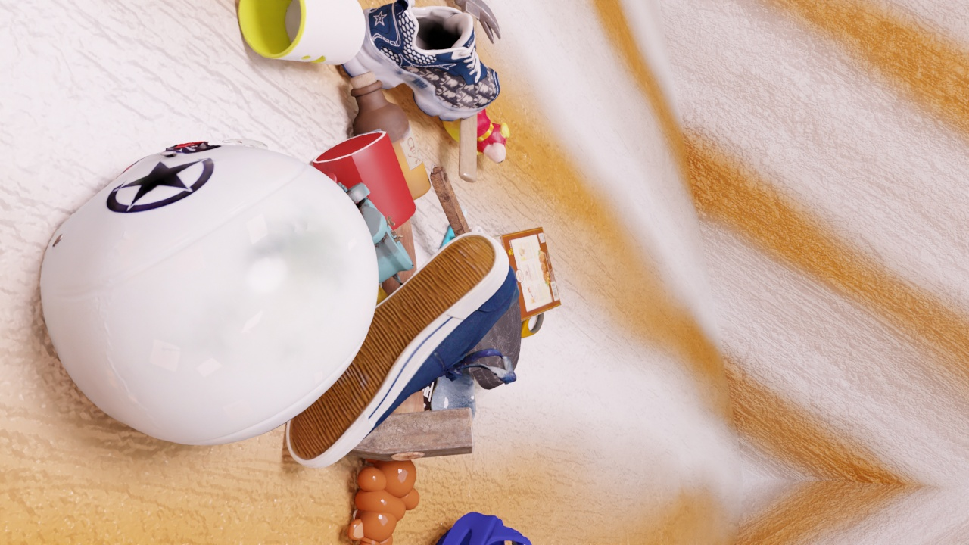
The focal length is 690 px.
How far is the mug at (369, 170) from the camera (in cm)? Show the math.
Edges: (328, 149), (412, 216)
Real span: about 12.0 cm
Apparent span = sqrt((412 - 328)^2 + (216 - 149)^2) = 107 px
Distance = focal length * real span / apparent span = 690 * 12.0 / 107 = 77.4 cm
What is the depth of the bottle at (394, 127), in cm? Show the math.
Edges: (349, 81), (430, 186)
Real span: about 16.0 cm
Apparent span = sqrt((430 - 349)^2 + (186 - 81)^2) = 133 px
Distance = focal length * real span / apparent span = 690 * 16.0 / 133 = 83.0 cm
